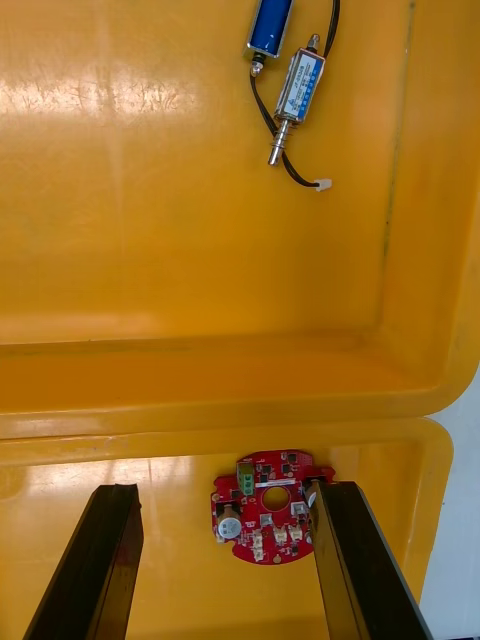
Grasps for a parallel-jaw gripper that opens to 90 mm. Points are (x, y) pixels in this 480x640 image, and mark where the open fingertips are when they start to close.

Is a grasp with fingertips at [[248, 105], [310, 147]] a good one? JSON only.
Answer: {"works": true}

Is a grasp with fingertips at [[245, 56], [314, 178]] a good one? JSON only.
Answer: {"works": false, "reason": "blocked"}

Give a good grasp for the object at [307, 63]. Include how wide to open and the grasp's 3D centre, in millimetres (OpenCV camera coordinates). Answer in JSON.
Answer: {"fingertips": [[252, 101], [323, 121]], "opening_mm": 38, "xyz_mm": [29, -101, 199]}

